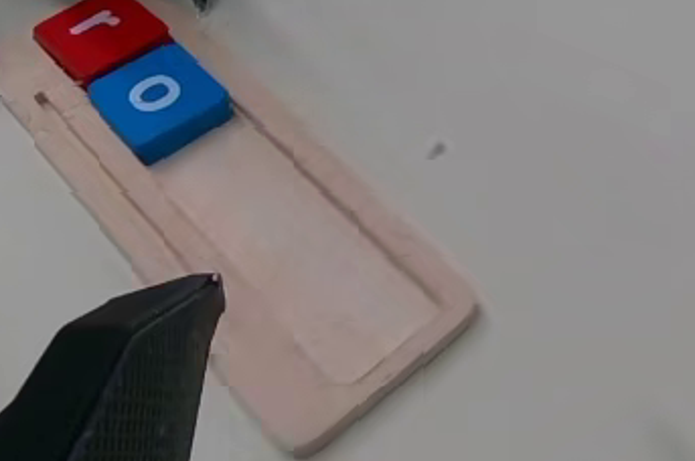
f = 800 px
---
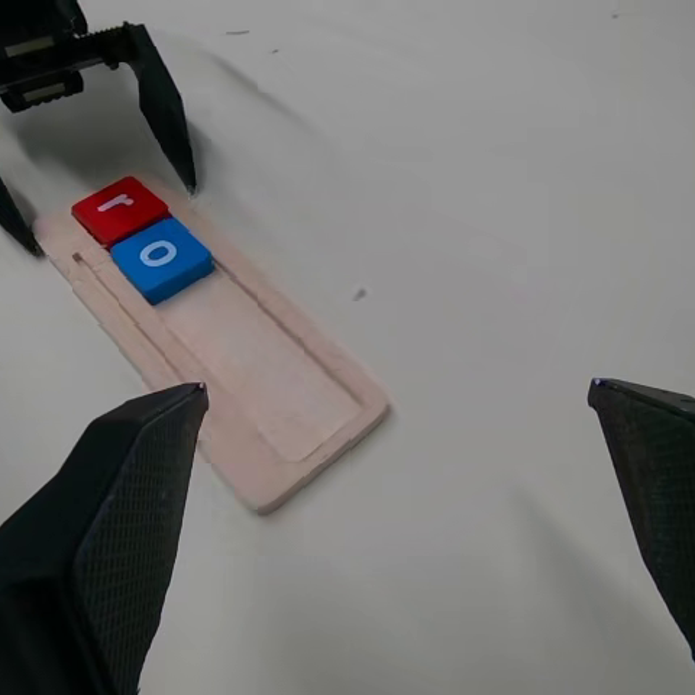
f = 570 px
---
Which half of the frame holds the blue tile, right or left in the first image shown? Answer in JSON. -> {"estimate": "left"}
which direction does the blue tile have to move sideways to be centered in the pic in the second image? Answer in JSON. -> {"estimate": "right"}
